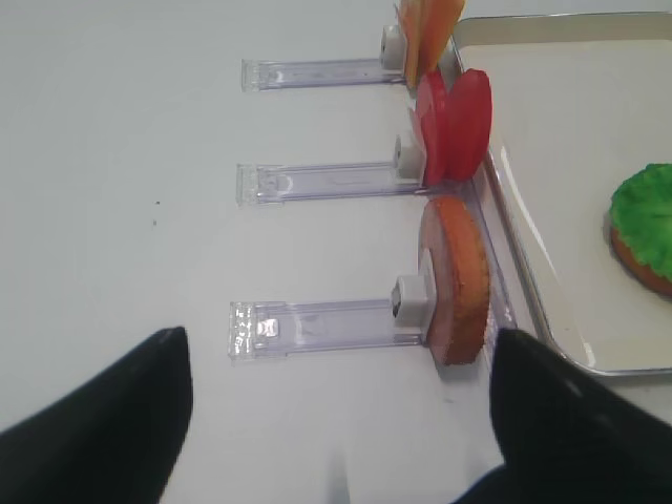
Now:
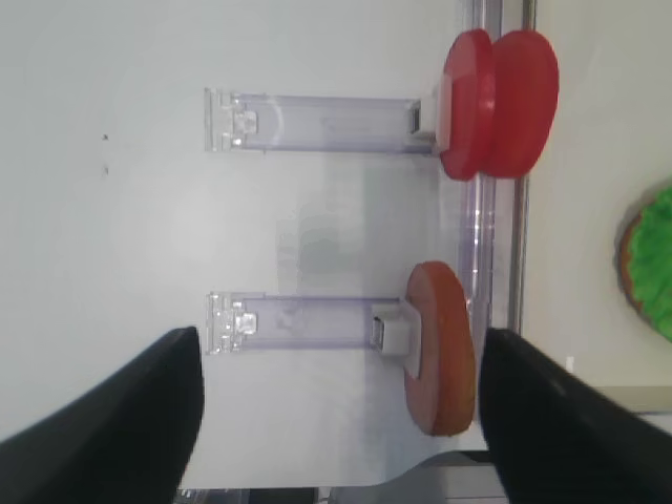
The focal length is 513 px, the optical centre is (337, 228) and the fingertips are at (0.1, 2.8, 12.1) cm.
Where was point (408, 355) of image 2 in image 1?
[426, 302]
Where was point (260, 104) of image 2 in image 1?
[278, 174]
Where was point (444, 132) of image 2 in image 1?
[419, 142]
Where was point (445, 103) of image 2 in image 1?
[417, 129]
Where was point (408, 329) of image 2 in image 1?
[423, 278]
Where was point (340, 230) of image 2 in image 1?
[346, 252]
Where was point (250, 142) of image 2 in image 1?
[271, 195]
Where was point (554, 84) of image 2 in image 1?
[489, 96]
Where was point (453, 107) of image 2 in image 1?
[422, 128]
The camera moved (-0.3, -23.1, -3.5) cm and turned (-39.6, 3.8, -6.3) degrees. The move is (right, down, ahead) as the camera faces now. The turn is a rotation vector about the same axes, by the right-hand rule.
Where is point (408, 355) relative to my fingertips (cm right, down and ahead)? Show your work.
Same point in image 1: (426, 302)
Lens distortion: small
Corrected for the turn = (426, 302) rotated by (39.6, -3.8, 6.3) degrees = (413, -73)
Disparity in y = -73 - 355 = -428 px
Pixels from centre = -73 - 228 = -301 px
Depth = (focal length * move down - pixels from centre * move ahead) / disparity = (513 * (-23.1) - (-301) * (-3.5)) / (-428) = (-11850.3 - 1053.5) / (-428) = -12903.8 / (-428) = 30.1 cm
Right of the camera = (x - centre x) * depth / focal length = (408 - 337) * 30.1 / 513 = 4.2 cm
Down from the camera = (y - centre y) * depth / focal length = (355 - 228) * 30.1 / 513 = 7.5 cm
Offset = (right, down, depth) - fingertips = (4.2, 7.5, 30.1) - (0.1, 2.8, 12.1) = (4.1, 4.7, 18.0) cm
Would the fingertips close on that exact spot? no
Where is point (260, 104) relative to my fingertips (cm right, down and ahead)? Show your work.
Same point in image 1: (278, 174)
Lens distortion: small
Corrected for the turn = (278, 174) rotated by (39.6, -3.8, 6.3) degrees = (244, -313)
Disparity in y = -313 - 104 = -417 px
Pixels from centre = -313 - 228 = -541 px
Depth = (focal length * move down - pixels from centre * move ahead) / disparity = (513 * (-23.1) - (-541) * (-3.5)) / (-417) = (-11850.3 - 1893.5) / (-417) = -13743.8 / (-417) = 33.0 cm
Right of the camera = (x - centre x) * depth / focal length = (260 - 337) * 33.0 / 513 = -5.0 cm
Down from the camera = (y - centre y) * depth / focal length = (104 - 228) * 33.0 / 513 = -8.0 cm
Offset = (right, down, depth) - fingertips = (-5.0, -8.0, 33.0) - (0.1, 2.8, 12.1) = (-5.1, -10.8, 20.9) cm
Would the fingertips close on that exact spot? no
